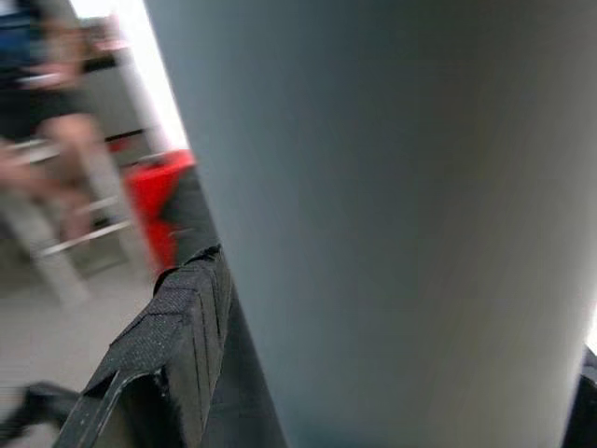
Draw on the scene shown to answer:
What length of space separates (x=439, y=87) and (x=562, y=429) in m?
0.06

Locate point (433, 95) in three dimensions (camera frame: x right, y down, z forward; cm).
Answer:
(1.4, -1.3, 4.1)

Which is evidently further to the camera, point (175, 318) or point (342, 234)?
point (175, 318)

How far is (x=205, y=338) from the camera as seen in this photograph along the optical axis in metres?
0.07

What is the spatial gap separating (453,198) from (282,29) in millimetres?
28

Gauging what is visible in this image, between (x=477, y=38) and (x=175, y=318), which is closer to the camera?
(x=477, y=38)

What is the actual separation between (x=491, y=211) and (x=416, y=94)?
0.02m

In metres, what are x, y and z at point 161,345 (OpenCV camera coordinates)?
(-0.023, 0.021, 0.064)

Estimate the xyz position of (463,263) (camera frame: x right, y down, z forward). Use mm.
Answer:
(21, 6, 49)

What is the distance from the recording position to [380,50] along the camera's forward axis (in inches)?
1.54

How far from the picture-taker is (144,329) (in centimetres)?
6.7

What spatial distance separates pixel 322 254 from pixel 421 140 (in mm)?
19

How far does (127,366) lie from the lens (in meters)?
0.06

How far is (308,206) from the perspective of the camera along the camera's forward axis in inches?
1.90

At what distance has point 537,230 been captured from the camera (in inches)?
1.94

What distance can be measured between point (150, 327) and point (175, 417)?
16 millimetres

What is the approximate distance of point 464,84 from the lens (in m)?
0.04

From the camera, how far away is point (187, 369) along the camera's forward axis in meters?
0.07

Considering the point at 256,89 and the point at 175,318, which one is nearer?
the point at 256,89

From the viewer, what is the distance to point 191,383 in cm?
6.7
